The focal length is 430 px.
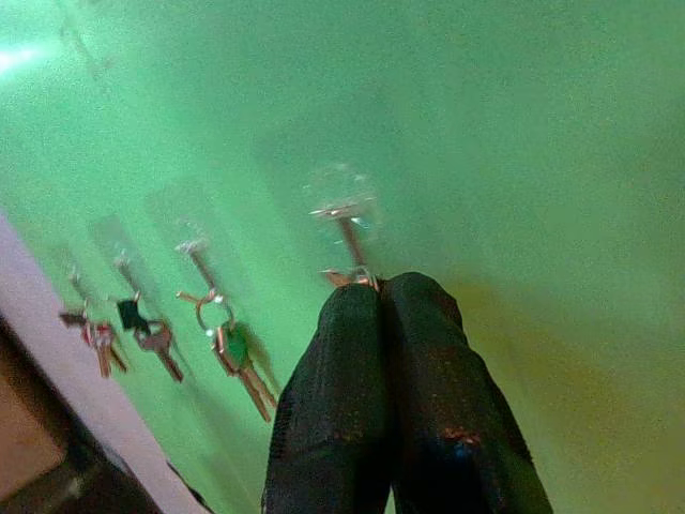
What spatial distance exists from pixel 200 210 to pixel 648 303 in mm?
138

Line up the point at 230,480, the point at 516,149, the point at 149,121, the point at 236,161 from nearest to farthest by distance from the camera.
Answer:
the point at 516,149
the point at 236,161
the point at 149,121
the point at 230,480

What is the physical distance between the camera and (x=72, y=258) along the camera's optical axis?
299mm

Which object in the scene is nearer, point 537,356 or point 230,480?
point 537,356

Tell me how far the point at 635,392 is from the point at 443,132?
69mm

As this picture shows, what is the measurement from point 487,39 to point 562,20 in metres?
0.012

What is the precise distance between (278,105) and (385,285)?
0.054 m

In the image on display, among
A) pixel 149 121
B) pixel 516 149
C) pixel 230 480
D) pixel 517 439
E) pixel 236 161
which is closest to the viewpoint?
pixel 517 439

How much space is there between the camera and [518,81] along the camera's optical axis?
7.7 centimetres

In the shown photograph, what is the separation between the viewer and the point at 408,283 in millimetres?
95

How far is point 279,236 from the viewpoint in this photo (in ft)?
0.450

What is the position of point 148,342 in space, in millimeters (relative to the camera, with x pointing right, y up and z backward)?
(-110, -51, -244)

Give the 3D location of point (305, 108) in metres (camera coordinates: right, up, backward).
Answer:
(-0.009, 0.036, -0.107)

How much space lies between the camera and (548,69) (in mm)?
73

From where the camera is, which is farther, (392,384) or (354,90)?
(354,90)

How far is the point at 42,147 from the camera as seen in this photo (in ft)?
0.754

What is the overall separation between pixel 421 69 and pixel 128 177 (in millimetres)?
144

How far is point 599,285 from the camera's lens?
86 millimetres

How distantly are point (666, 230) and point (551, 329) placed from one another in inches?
1.26

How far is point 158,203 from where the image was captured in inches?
6.99

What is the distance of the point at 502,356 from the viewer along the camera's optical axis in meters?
0.108

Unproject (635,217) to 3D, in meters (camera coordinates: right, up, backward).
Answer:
(0.052, 0.006, -0.076)

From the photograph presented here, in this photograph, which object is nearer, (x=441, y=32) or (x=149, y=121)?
(x=441, y=32)
